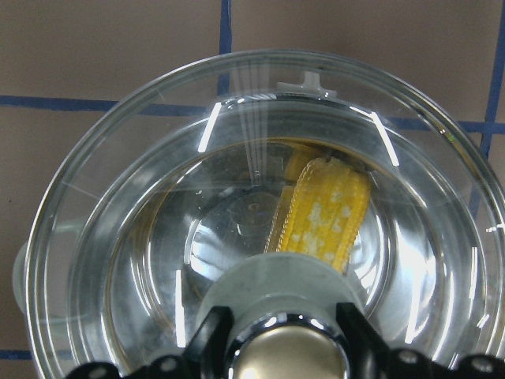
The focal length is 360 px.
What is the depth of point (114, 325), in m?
0.221
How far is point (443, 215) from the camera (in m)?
0.206
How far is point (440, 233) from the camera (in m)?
0.210
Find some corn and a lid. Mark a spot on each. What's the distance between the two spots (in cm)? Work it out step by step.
Corn: pixel (330, 197), depth ≈ 23.8 cm
Lid: pixel (177, 219), depth ≈ 27.9 cm
Gap in the image plane ≈ 11.0 cm
Depth gap = 27.9 - 23.8 = 4.1 cm
Total distance = sqrt(gap in the image plane^2 + depth gap^2) = sqrt(11.0^2 + 4.1^2) = 11.7 cm
